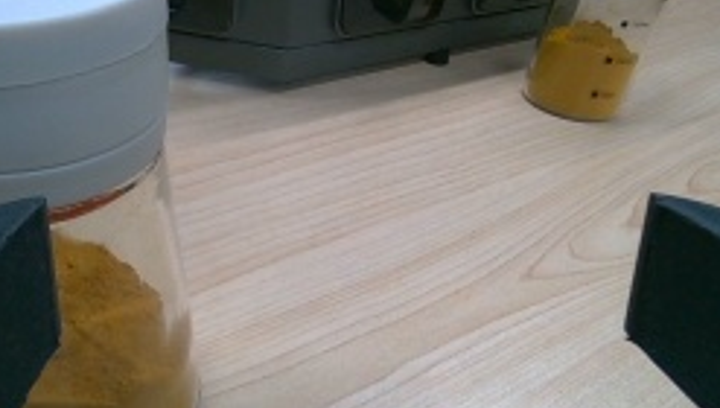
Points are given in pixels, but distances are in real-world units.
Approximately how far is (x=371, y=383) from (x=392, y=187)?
0.146 meters

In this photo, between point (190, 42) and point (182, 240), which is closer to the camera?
point (182, 240)

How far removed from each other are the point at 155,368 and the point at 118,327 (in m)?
0.023

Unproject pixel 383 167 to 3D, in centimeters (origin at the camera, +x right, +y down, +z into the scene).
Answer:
(1.3, -2.2, 39.4)

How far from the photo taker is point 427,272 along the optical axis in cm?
31.8

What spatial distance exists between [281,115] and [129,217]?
0.296m

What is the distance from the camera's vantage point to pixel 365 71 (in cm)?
50.6

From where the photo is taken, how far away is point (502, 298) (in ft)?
1.018

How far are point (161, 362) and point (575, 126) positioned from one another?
377mm

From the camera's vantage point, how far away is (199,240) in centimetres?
31.2

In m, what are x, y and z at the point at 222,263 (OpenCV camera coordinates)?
(-0.066, 0.029, 0.300)

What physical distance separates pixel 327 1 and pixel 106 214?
305 mm

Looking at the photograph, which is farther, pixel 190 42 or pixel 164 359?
pixel 190 42

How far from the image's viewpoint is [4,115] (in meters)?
0.112

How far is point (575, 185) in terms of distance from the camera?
407 mm

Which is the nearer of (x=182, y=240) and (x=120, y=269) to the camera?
(x=120, y=269)

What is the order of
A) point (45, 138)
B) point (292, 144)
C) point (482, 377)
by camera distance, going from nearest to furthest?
point (45, 138) → point (482, 377) → point (292, 144)

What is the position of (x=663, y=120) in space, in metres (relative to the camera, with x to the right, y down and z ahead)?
(0.222, -0.062, 0.501)

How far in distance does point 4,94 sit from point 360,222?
245 mm

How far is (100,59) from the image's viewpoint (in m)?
0.114

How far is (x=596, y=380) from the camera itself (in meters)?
0.276

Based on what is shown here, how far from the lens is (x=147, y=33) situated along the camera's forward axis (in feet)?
0.403

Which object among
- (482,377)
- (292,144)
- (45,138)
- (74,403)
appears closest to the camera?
(45,138)
